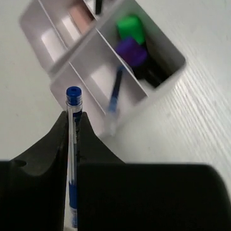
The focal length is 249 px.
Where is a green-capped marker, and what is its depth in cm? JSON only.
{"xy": [129, 29], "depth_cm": 28.3}
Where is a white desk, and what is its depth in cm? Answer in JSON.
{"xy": [212, 124], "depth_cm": 33.2}
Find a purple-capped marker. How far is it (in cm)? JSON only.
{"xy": [131, 52], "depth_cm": 28.5}
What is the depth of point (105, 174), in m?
0.033
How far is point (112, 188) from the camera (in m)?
0.032
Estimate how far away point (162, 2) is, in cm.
37.2
